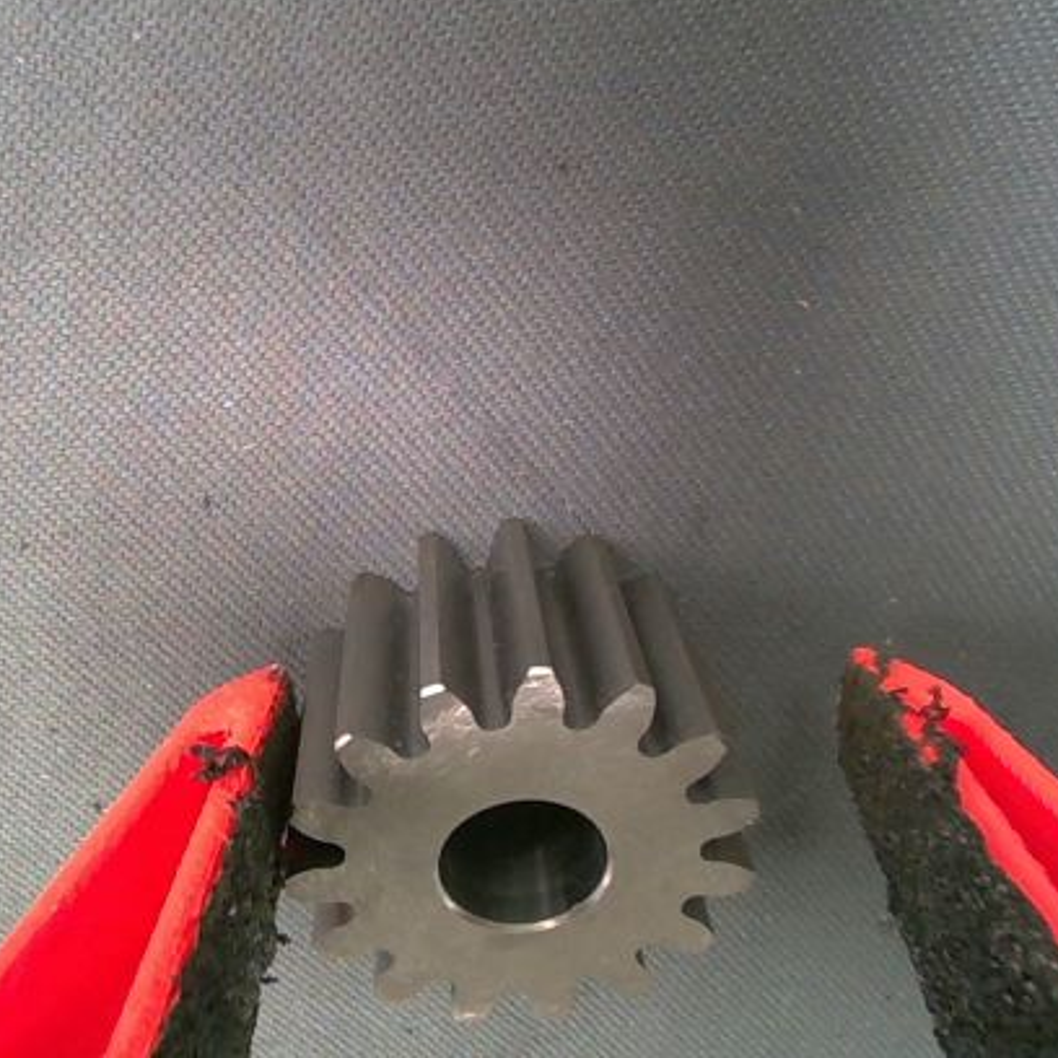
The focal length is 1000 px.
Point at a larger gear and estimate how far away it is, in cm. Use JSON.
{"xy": [514, 748], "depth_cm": 7.8}
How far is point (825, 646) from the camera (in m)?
0.11
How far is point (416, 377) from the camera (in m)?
0.10
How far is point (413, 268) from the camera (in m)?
0.09
